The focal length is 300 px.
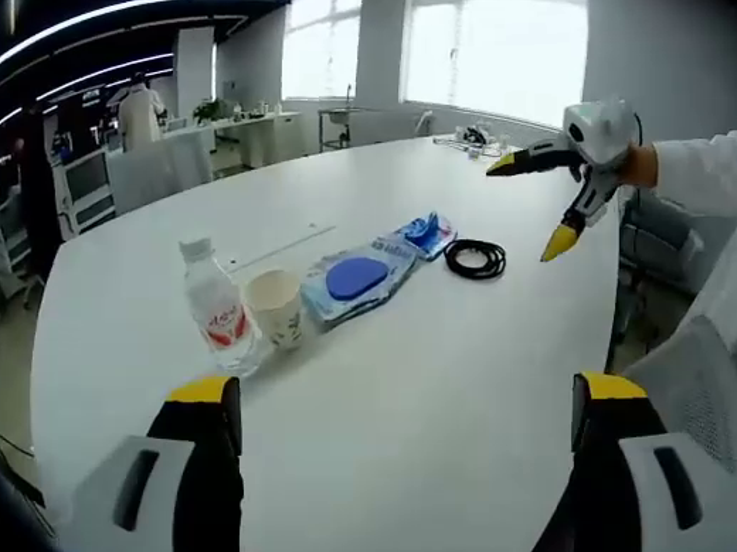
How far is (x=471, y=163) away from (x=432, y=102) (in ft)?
5.682

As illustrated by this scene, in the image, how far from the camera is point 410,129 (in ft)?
5.756

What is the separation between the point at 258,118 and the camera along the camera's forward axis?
292.3 cm

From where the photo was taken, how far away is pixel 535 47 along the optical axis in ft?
5.079

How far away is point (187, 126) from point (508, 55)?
3805 mm

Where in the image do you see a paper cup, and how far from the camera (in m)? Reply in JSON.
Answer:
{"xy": [272, 307], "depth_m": 0.314}

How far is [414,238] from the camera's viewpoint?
543 mm

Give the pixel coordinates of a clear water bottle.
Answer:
(214, 307)

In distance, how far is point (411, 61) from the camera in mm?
2366

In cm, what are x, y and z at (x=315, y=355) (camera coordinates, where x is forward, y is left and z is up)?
(35.5, 6.6, -9.8)

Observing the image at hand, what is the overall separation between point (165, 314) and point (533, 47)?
269.4cm

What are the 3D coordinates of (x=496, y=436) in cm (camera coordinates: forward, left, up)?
(25.5, -12.5, -16.9)

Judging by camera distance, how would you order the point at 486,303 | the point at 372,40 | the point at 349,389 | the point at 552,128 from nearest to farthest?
the point at 349,389
the point at 486,303
the point at 552,128
the point at 372,40

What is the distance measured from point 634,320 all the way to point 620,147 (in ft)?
6.070

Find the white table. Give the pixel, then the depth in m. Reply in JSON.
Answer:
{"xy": [414, 463], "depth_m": 0.241}

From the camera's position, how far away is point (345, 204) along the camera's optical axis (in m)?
0.735

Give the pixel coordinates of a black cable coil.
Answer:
(476,258)

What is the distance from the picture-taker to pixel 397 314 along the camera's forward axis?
0.416 metres

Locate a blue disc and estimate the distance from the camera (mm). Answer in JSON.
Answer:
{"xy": [355, 280], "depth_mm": 459}

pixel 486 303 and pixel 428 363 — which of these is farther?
pixel 486 303

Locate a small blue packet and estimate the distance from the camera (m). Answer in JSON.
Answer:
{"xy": [425, 234], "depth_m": 0.567}

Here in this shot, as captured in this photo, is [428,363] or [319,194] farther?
[319,194]

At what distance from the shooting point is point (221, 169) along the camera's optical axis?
157.26 inches
